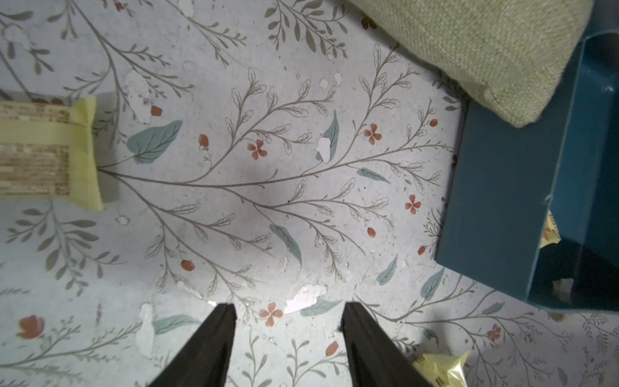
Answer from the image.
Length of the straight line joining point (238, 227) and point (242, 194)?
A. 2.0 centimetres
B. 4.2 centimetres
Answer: A
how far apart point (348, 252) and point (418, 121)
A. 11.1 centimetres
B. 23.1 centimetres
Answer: A
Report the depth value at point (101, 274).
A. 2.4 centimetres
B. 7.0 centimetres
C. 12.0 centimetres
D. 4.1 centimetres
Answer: C
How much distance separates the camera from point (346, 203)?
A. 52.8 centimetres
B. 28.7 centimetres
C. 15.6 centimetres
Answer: C
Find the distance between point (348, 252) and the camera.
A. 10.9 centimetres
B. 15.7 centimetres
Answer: B
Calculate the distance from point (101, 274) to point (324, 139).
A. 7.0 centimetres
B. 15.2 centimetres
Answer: B
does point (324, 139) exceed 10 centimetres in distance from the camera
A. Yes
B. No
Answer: A
